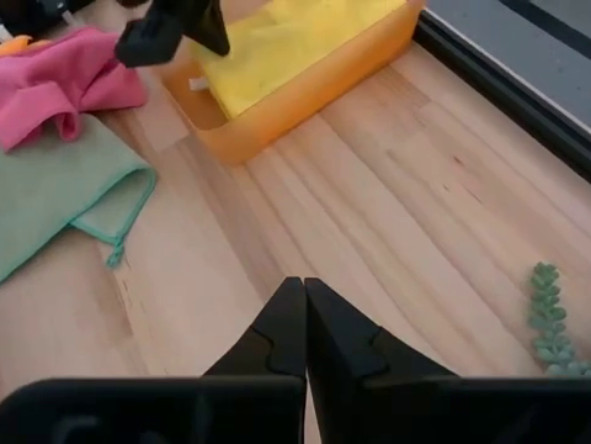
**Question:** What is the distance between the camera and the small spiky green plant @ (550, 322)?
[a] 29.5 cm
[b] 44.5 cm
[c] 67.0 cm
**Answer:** [a]

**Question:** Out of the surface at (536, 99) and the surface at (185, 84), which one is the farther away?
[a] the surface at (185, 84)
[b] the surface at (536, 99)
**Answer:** [a]

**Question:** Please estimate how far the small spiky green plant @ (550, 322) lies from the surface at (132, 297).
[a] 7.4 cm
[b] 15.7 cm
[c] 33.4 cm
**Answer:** [c]

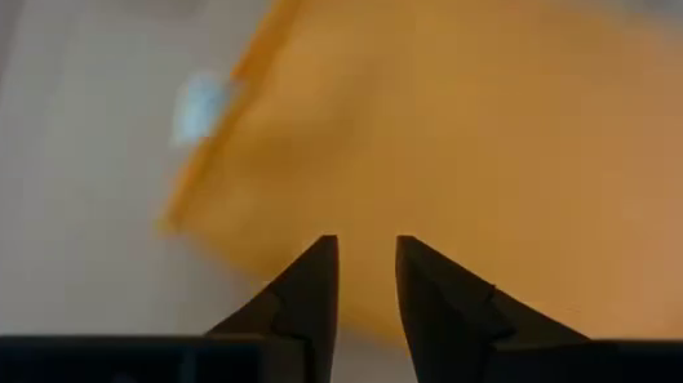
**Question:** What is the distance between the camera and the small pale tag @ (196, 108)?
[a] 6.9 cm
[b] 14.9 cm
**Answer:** [b]

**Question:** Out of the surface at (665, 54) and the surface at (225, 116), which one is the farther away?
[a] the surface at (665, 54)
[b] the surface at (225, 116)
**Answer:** [a]

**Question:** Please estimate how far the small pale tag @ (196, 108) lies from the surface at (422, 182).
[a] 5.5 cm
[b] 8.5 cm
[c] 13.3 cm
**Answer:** [b]

